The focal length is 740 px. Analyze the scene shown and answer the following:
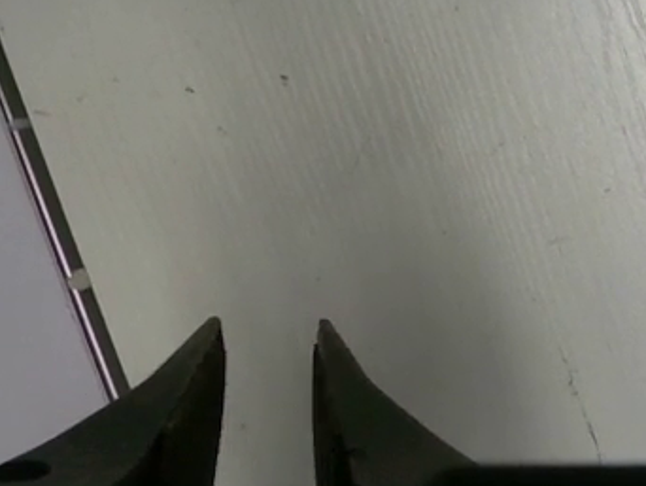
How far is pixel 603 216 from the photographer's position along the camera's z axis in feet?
0.728

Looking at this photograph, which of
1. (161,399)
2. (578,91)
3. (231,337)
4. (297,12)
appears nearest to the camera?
(161,399)

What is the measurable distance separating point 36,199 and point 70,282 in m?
0.035

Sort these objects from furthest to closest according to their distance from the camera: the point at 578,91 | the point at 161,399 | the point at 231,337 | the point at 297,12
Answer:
1. the point at 231,337
2. the point at 297,12
3. the point at 578,91
4. the point at 161,399

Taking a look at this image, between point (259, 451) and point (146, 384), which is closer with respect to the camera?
point (146, 384)

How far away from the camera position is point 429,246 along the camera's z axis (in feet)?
0.784

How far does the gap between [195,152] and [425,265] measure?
0.089 meters

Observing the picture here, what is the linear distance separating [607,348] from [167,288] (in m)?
0.151

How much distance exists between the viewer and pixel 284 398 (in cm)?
26.2

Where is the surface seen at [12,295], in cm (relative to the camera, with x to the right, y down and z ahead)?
(-12.4, 2.1, 29.0)

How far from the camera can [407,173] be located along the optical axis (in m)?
0.238

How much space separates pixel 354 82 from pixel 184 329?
108 mm

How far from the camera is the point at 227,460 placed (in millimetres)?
273

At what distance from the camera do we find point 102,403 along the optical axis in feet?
0.931

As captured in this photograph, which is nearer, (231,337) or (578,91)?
(578,91)

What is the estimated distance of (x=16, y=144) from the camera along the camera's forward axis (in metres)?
0.281

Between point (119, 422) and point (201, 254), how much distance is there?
17.5cm

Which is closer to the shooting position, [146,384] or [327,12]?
[146,384]

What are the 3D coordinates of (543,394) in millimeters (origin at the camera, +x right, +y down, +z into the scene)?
(69, 48, 235)

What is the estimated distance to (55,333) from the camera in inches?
11.26

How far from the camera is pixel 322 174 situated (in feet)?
0.809

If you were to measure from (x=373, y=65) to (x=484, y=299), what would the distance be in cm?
8.2

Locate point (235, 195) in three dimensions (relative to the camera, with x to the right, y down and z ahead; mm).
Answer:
(-31, -16, 257)
